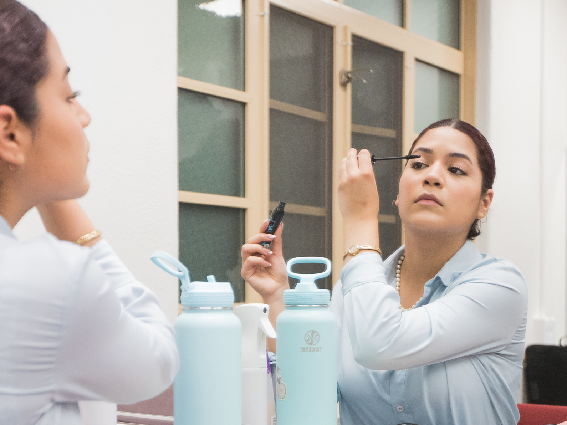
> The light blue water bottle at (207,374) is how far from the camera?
46 inches
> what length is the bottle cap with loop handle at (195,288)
5 inches
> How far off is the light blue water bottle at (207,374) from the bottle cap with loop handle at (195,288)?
5 inches
